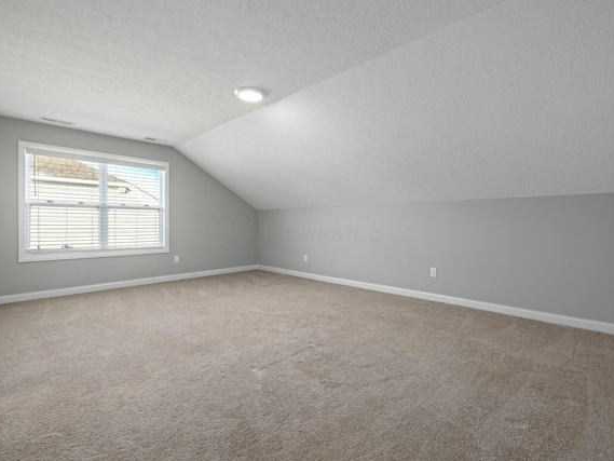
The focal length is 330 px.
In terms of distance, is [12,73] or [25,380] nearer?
[25,380]

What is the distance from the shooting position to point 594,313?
3.06 m

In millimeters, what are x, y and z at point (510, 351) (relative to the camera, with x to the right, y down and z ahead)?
(1626, 963, 2584)

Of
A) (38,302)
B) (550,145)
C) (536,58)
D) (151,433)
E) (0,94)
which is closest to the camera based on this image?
(151,433)

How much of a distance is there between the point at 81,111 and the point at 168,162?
1.73 m

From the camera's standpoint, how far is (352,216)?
5198mm

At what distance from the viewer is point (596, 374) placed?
2.18m

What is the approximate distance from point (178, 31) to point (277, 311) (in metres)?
2.81

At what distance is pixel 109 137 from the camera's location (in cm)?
496

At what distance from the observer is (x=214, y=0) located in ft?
6.31

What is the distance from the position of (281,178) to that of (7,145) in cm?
346

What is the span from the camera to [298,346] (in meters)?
2.77

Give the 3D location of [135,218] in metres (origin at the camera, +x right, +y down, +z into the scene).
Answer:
(-2.74, -0.19, 5.35)

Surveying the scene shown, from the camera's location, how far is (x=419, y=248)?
14.3 feet

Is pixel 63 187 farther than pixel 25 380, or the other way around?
pixel 63 187

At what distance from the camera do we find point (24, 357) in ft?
8.46

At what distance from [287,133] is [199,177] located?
263 centimetres

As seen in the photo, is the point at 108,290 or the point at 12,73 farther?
the point at 108,290

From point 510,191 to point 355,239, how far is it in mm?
2257

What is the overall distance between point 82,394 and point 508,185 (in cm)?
401

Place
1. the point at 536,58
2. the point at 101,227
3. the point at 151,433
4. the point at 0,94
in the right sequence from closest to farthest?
the point at 151,433 < the point at 536,58 < the point at 0,94 < the point at 101,227

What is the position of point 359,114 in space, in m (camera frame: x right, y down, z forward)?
(0.52, -1.13, 3.22)

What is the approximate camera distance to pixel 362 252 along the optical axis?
5.07 m
